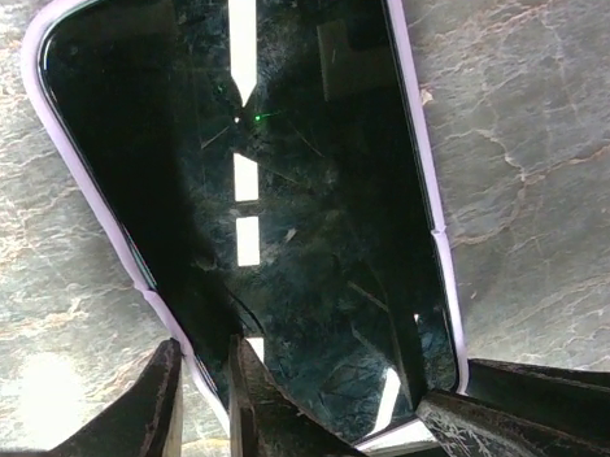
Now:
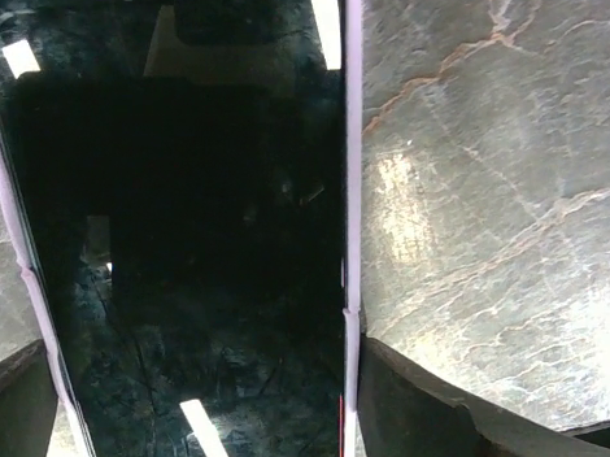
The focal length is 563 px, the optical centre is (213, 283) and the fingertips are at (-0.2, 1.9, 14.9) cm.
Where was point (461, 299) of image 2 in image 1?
[586, 299]
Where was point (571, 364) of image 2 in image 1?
out of view
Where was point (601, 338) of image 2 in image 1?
out of view
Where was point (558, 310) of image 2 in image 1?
out of view
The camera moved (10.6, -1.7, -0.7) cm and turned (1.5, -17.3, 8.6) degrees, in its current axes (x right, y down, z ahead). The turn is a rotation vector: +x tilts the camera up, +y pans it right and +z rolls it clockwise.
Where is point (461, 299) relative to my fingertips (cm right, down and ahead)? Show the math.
In image 1: (586, 299)
Lens distortion: small
With the camera's turn undone = (586, 299) rotated by (-1.5, 17.3, -8.6) degrees = (902, 232)
Shift in x = 902 - 461 = 441 px
Pixels from centre = 902 - 213 = 689 px
Depth = (focal length × move right - pixels from centre × move ahead) / shift = (563 × 10.6 - 689 × (-0.7)) / 441 = (5967.8 - (-482.3)) / 441 = 6450.1 / 441 = 14.6 cm
Right of the camera = (x - centre x) × depth / focal length = (461 - 213) × 14.6 / 563 = 6.4 cm
Down from the camera = (y - centre y) × depth / focal length = (299 - 283) × 14.6 / 563 = 0.4 cm
From the fingertips = (right, down, depth) - fingertips = (6.4, 0.4, 14.6) - (-0.2, 1.9, 14.9) = (6.6, -1.5, -0.3) cm
If I closed now, would that point be between the fingertips? no
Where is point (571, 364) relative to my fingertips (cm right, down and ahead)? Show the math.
In image 1: out of view, so can't triangulate
Depth ≈ 15.3 cm
Right of the camera = (x - centre x) × depth / focal length = (571 - 213) × 15.3 / 563 = 9.7 cm
Down from the camera = (y - centre y) × depth / focal length = (364 - 283) × 15.3 / 563 = 2.2 cm
From the fingertips = (right, down, depth) - fingertips = (9.7, 2.2, 15.3) - (-0.2, 1.9, 14.9) = (9.9, 0.3, 0.4) cm
If I closed now, would that point be between the fingertips? no
